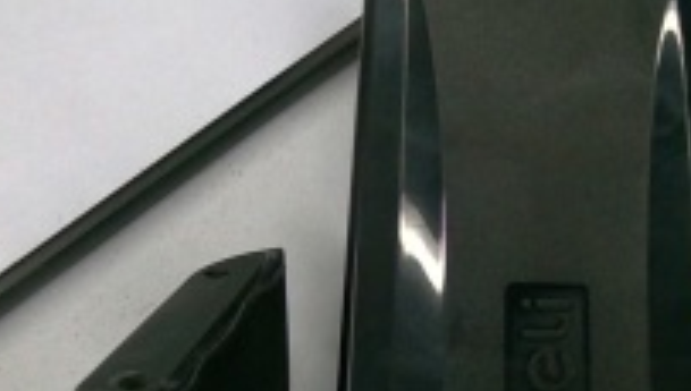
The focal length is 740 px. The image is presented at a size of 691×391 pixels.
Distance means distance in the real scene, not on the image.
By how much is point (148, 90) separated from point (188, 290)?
0.059 m

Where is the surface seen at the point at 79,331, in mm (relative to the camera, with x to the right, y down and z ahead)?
(-40, 21, 121)

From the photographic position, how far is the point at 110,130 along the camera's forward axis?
129 mm

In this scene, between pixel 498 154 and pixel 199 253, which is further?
pixel 199 253

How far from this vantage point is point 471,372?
0.084 metres

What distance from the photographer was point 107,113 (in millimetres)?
131

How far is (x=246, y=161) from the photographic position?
4.96 inches

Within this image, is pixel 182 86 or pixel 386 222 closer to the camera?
pixel 386 222

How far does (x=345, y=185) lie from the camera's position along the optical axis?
123 mm

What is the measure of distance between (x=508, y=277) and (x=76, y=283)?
0.233ft

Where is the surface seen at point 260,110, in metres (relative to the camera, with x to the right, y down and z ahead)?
(-0.013, -0.014, 0.128)

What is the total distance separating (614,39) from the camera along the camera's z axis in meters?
0.096

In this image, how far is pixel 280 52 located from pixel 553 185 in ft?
0.193

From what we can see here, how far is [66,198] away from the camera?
126 millimetres

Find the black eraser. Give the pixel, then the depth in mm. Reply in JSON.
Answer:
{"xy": [539, 175], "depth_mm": 91}

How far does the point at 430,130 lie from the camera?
0.095 meters

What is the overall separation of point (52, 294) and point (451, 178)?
6.8cm
